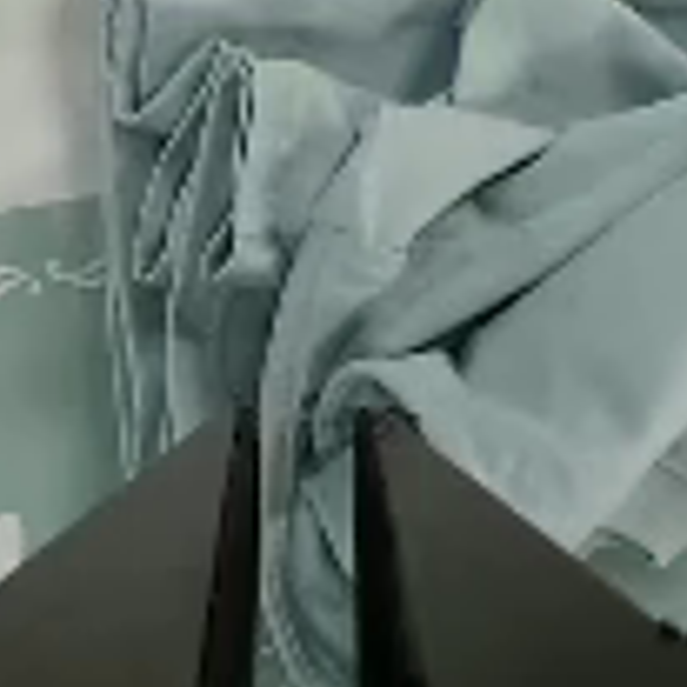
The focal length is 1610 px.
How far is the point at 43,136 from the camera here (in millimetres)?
391

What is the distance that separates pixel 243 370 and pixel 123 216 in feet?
0.171

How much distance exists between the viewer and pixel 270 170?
0.405 m

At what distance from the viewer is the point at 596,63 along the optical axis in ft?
1.535

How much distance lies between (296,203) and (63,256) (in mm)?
61

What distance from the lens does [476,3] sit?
1.484ft

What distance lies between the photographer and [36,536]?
0.401 m

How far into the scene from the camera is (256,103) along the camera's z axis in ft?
1.300

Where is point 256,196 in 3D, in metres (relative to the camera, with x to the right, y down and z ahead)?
(-0.022, -0.037, 0.404)

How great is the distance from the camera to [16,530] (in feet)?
1.305

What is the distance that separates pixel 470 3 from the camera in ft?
1.484

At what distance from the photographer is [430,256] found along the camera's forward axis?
436 mm

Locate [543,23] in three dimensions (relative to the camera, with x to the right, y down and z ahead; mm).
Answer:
(58, -93, 460)

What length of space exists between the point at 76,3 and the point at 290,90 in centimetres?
5.8

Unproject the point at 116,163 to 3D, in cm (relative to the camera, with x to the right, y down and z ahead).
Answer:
(-5.7, -4.5, 40.2)
